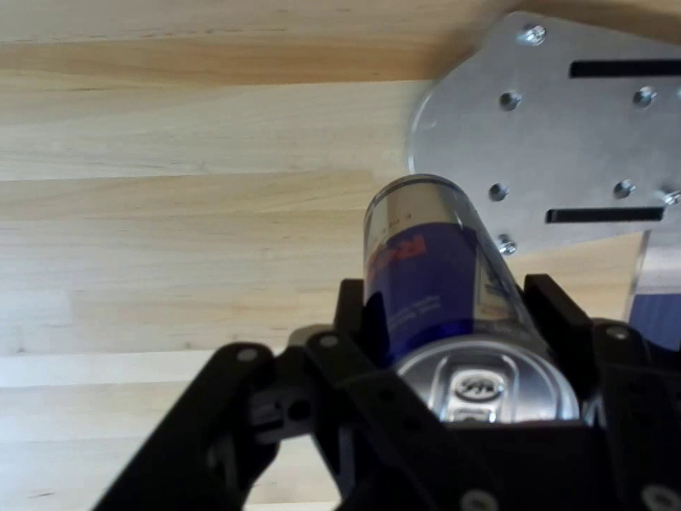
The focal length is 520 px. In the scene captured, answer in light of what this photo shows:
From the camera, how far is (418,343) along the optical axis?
12.4 centimetres

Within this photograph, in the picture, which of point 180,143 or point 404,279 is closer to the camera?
point 404,279

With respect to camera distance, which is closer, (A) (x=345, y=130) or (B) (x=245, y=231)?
(A) (x=345, y=130)

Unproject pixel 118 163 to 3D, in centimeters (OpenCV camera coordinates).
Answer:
(-17.7, -7.3, 41.4)

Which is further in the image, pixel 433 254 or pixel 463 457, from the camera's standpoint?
pixel 433 254

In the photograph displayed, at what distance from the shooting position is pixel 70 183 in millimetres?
420

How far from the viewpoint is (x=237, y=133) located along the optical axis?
0.405 meters

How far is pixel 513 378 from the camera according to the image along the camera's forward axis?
122mm

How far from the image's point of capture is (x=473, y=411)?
0.127m

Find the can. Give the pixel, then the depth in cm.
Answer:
(433, 276), 14.3 cm

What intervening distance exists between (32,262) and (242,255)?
18.0 centimetres

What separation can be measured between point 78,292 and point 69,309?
2.2cm

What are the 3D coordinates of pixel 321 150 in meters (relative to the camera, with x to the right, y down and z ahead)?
(-0.015, -0.084, 0.412)

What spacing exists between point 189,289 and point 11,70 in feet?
0.698

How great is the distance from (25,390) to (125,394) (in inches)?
3.73

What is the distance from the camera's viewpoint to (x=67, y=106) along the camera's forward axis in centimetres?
39.6

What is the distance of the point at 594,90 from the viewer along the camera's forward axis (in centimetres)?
37.6

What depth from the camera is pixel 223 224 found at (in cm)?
43.6
